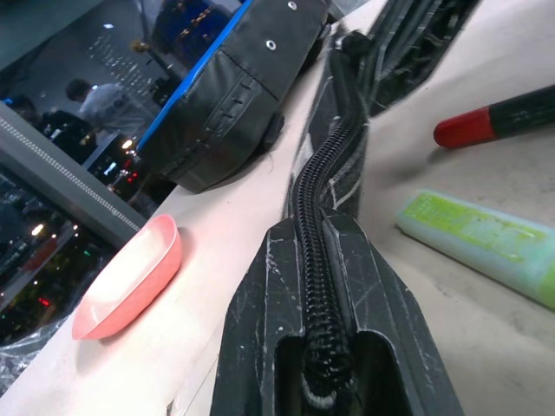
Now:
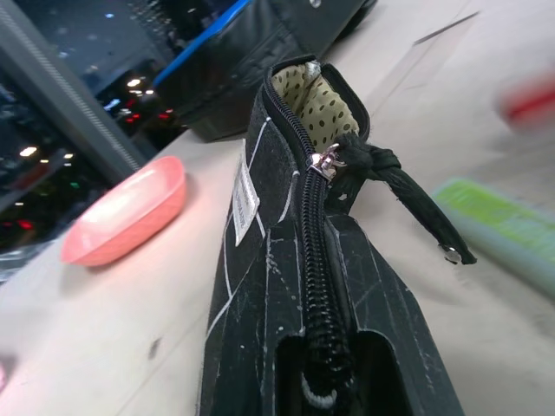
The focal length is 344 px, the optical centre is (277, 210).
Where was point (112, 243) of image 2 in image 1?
[118, 310]
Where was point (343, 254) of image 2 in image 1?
on the gripper
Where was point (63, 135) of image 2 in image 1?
[64, 211]
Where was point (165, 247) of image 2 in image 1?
[170, 305]
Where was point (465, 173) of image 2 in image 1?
[428, 184]
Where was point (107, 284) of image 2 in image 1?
[121, 352]
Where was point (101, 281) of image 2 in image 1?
[113, 351]
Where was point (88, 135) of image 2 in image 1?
[88, 206]
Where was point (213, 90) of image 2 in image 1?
[192, 145]
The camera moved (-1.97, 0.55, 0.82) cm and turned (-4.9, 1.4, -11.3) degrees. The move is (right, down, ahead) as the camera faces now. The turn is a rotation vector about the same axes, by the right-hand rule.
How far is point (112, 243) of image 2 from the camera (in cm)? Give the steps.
In image 1: (118, 310)
Lens distortion: small
With the camera's turn undone = (118, 310) rotated by (4.9, -1.4, 11.3) degrees = (97, 247)
Disparity in x = 97 − 112 = -15 px
Pixels from centre = 97 − 277 = -180 px
Depth = (focal length × move right − pixels from centre × move ahead) ÷ disparity = (344 × (-1.97) − (-180) × 0.82) ÷ (-15) = (-677.68 − (-147.6)) ÷ (-15) = -530.08 ÷ (-15) = 35.3 cm
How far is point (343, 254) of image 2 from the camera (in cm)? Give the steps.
In image 1: it moves with the camera, so can't triangulate
Estimated depth ≈ 6.9 cm
